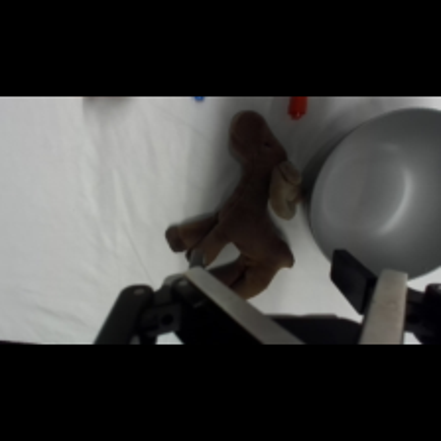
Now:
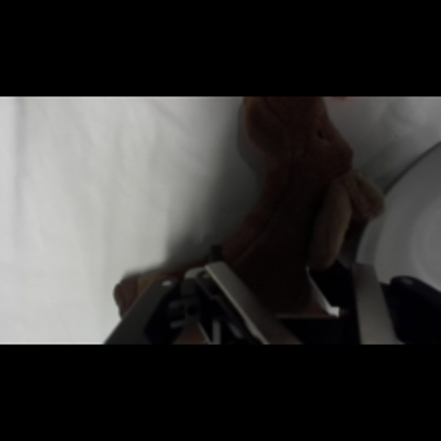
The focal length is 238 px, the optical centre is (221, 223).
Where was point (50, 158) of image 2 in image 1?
[132, 159]
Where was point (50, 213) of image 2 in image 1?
[132, 191]
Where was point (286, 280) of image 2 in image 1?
[262, 222]
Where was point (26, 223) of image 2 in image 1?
[118, 196]
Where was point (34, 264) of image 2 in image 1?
[123, 220]
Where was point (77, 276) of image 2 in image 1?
[147, 227]
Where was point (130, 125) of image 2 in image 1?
[176, 139]
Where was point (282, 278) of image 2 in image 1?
[260, 221]
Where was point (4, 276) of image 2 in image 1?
[106, 227]
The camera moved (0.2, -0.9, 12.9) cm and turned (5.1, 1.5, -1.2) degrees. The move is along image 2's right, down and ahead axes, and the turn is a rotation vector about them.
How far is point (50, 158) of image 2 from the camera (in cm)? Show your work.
Same point in image 1: (132, 159)
Lens distortion: small
Without the rotation = (132, 159) rotated by (-5.1, -1.5, 1.2) degrees = (128, 179)
Disparity in x = 128 - 50 = 78 px
Pixels from centre = 128 - 221 = -93 px
Depth = (focal length * move right - pixels from centre * move ahead) / disparity = (238 * 0.2 - (-93) * 12.9) / 78 = (47.6 - (-1199.7)) / 78 = 1247.3 / 78 = 16.0 cm
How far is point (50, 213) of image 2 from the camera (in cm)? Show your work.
Same point in image 1: (132, 191)
Lens distortion: small
Without the rotation = (132, 191) rotated by (-5.1, -1.5, 1.2) degrees = (126, 210)
Disparity in x = 126 - 50 = 76 px
Pixels from centre = 126 - 221 = -95 px
Depth = (focal length * move right - pixels from centre * move ahead) / disparity = (238 * 0.2 - (-95) * 12.9) / 76 = (47.6 - (-1225.5)) / 76 = 1273.1 / 76 = 16.8 cm
